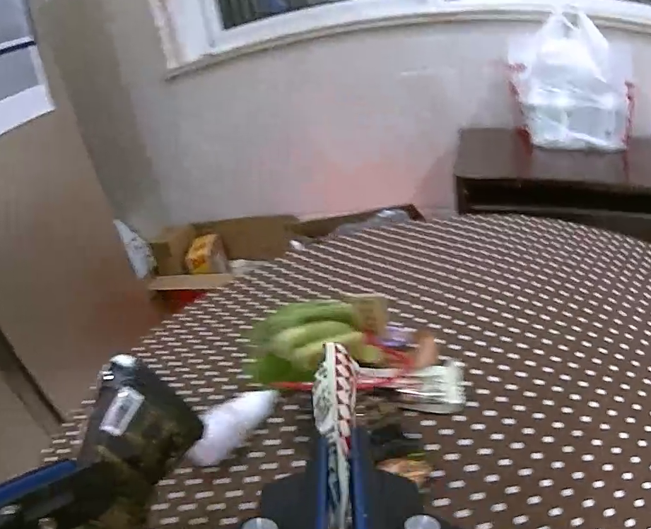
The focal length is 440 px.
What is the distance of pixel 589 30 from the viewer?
27.38 inches

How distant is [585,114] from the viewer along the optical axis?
0.747m

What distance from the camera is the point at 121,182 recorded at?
1479 millimetres

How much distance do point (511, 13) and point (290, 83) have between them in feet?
2.010

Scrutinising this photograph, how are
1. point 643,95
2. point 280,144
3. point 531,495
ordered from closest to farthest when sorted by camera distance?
point 531,495 → point 643,95 → point 280,144

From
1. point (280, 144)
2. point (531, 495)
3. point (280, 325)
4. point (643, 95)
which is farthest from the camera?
point (280, 144)

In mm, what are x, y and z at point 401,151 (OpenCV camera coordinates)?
(202, -311, 1150)

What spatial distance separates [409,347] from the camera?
0.256 meters

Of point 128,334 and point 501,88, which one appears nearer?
point 501,88

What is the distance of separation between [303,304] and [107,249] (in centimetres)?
99.6

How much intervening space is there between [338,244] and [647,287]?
278mm

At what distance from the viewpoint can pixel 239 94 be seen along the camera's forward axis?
1.198 m

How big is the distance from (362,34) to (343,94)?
17.7cm

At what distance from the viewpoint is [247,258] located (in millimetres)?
1470

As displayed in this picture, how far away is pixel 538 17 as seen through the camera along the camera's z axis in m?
0.851

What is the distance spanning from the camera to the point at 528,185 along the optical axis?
2.252 feet

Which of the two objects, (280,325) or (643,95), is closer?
(280,325)

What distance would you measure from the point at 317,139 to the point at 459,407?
42.50 inches

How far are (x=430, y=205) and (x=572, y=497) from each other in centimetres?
109.4

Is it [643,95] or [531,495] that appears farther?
[643,95]

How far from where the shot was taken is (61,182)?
0.896 meters

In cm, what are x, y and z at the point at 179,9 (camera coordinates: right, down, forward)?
(-43.9, -80.0, 112.2)

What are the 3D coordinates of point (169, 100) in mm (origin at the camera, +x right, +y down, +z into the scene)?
(-490, -537, 1265)
